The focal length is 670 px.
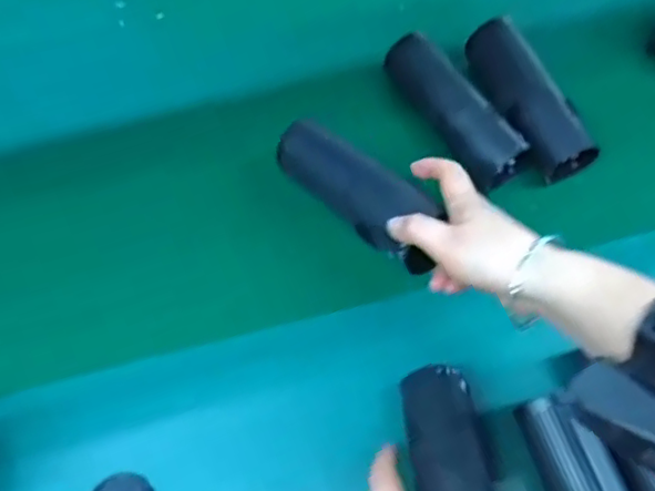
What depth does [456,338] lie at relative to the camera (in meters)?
0.53

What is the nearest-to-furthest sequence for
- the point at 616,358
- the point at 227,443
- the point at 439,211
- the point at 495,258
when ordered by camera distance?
the point at 616,358 → the point at 495,258 → the point at 439,211 → the point at 227,443

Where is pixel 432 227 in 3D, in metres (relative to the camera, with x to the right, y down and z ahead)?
(0.070, -0.012, 0.443)

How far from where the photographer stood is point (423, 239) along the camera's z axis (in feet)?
1.46

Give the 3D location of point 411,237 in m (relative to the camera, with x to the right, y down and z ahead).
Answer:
(0.057, -0.005, 0.452)

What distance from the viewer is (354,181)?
0.51 meters

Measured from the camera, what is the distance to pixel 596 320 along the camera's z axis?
370 millimetres

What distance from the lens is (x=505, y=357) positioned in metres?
0.51

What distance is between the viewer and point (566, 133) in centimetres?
59.9

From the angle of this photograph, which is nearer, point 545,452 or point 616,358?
point 616,358

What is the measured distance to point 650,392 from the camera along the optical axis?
330 millimetres

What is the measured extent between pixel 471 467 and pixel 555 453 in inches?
2.61

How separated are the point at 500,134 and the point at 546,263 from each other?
0.24m

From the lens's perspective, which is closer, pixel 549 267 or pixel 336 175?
pixel 549 267

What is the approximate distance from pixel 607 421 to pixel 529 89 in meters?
0.36

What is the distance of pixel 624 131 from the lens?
180.0 cm

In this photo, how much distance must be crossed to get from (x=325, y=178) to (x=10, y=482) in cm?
34.6

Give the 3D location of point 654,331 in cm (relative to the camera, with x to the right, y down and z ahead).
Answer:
(16.6, 4.4, 33.5)

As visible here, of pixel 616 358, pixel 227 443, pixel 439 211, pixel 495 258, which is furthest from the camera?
pixel 227 443

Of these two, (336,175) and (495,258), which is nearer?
(495,258)

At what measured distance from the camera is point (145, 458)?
542mm

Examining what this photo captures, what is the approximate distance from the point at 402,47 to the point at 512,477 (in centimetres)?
39.5
